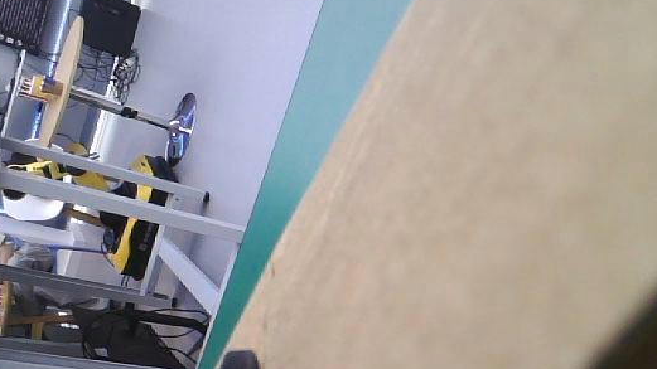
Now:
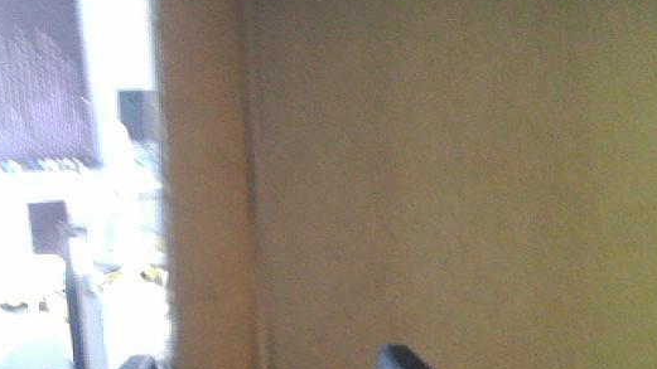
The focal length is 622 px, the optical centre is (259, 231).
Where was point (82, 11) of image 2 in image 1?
out of view
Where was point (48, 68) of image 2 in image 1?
out of view
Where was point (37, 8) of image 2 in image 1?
out of view
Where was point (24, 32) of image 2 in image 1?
out of view
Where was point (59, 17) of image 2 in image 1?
out of view
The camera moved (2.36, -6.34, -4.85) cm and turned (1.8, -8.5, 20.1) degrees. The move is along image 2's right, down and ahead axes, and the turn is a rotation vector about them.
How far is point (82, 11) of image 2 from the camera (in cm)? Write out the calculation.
Same point in image 1: out of view, so can't triangulate
Depth ≈ 261.7 cm
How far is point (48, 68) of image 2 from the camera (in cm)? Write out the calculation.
Same point in image 1: out of view, so can't triangulate
Depth ≈ 267.9 cm
